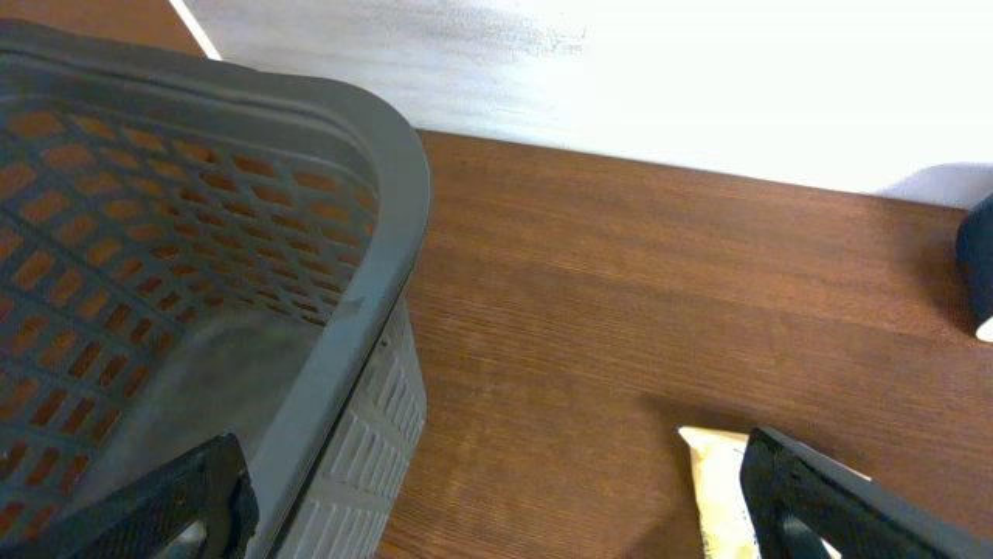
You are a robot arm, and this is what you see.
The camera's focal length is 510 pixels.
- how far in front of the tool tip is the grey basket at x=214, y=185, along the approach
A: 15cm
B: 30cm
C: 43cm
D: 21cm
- D
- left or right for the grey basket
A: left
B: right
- A
